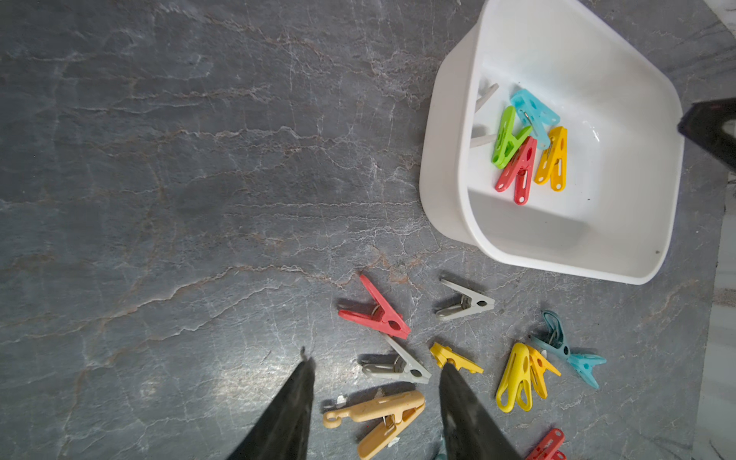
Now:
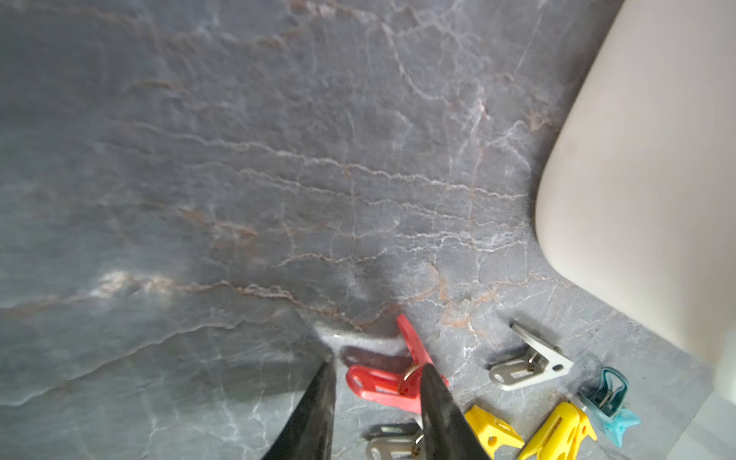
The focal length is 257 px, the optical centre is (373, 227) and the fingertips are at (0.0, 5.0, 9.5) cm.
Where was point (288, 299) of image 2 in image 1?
[301, 271]
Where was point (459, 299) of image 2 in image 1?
[397, 265]
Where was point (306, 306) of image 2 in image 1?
[310, 275]
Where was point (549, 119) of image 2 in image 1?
[415, 162]
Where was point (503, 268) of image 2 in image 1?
[420, 243]
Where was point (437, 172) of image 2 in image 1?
[362, 199]
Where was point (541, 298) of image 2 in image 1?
[457, 260]
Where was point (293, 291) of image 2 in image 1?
[302, 267]
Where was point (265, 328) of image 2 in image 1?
[292, 288]
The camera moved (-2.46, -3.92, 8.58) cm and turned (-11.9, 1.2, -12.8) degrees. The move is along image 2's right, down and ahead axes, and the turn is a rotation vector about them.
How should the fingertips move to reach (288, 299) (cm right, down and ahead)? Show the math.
Same point in image 1: (301, 271)
Lens distortion: small
Without the rotation = (301, 271) rotated by (11.9, -1.2, 12.8) degrees = (294, 200)
Shift in y = 200 - 299 = -99 px
Pixels from centre = 200 - 227 = -27 px
Depth = (focal length * move down - pixels from centre * move ahead) / shift = (257 * (-3.92) - (-27) * 8.58) / (-99) = (-1007.44 - (-231.66)) / (-99) = -775.78 / (-99) = 7.8 cm
Right of the camera = (x - centre x) * depth / focal length = (288 - 373) * 7.8 / 257 = -2.6 cm
Down from the camera = (y - centre y) * depth / focal length = (299 - 227) * 7.8 / 257 = 2.2 cm
Offset = (right, down, depth) - fingertips = (-2.6, 2.2, 7.8) - (0.0, 5.0, 9.5) = (-2.6, -2.8, -1.7) cm
Between the fingers? no
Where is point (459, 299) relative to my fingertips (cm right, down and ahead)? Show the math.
Same point in image 1: (397, 265)
Lens distortion: small
Without the rotation = (397, 265) rotated by (11.9, -1.2, 12.8) degrees = (388, 215)
Shift in y = 215 - 299 = -84 px
Pixels from centre = 215 - 227 = -12 px
Depth = (focal length * move down - pixels from centre * move ahead) / shift = (257 * (-3.92) - (-12) * 8.58) / (-84) = (-1007.44 - (-102.96)) / (-84) = -904.48 / (-84) = 10.8 cm
Right of the camera: about 3.6 cm
Down from the camera: about 2.8 cm
Offset = (right, down, depth) - fingertips = (3.6, 2.8, 10.8) - (0.0, 5.0, 9.5) = (3.6, -2.2, 1.3) cm
Between the fingers? no
